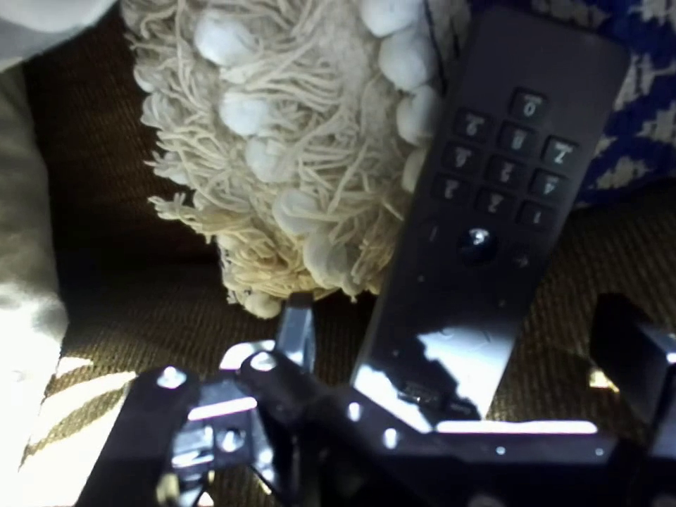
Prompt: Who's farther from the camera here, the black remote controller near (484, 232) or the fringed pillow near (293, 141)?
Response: fringed pillow

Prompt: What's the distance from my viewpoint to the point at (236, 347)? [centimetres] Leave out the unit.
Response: 22.9

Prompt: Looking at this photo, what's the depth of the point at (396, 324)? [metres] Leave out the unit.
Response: 0.159

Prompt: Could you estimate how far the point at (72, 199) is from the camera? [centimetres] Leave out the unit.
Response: 32.5

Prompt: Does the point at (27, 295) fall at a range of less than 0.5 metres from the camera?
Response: yep

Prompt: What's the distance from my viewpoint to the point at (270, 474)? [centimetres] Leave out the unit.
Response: 11.2

